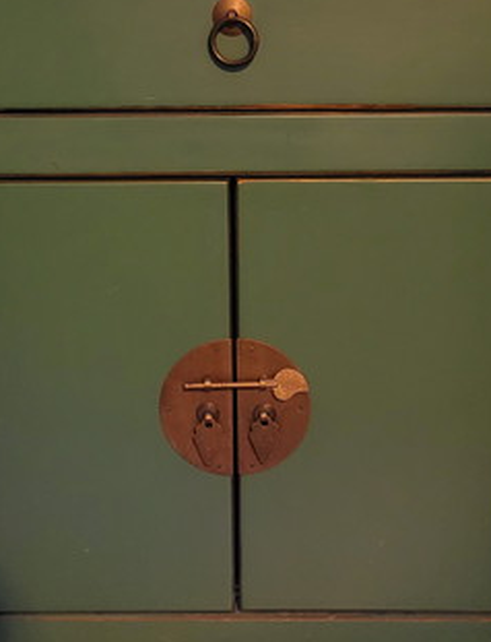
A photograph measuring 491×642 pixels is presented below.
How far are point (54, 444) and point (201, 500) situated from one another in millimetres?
136

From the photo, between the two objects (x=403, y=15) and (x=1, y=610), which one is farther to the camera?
(x=1, y=610)

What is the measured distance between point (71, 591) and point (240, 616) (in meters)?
0.15

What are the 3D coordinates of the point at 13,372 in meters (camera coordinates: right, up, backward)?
(-0.20, -0.04, -0.89)

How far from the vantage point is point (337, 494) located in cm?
93

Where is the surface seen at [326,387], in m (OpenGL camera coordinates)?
(0.07, -0.06, -0.90)

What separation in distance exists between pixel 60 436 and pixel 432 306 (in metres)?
0.33

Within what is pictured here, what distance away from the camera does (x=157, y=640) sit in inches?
37.9

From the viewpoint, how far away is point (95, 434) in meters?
0.91

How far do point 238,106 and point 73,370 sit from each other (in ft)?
0.86

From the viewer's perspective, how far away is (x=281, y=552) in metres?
0.94

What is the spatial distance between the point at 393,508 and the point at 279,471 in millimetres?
105

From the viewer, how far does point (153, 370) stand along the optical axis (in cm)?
89

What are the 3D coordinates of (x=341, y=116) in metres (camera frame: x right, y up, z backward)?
(0.07, 0.16, -0.82)

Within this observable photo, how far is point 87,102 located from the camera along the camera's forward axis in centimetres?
82

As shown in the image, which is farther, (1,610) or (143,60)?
(1,610)

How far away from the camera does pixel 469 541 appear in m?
0.94

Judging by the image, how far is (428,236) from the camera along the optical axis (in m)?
0.86

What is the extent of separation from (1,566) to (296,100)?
0.48 metres

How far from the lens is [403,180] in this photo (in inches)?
33.2
